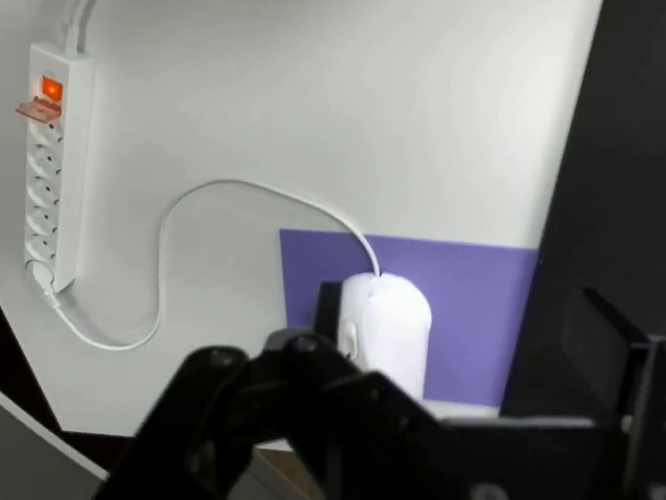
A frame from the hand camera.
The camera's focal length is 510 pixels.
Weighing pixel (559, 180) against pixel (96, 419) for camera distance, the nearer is pixel (559, 180).
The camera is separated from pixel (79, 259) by 71.6 cm.
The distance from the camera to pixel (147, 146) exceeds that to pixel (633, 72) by 15.1 cm.
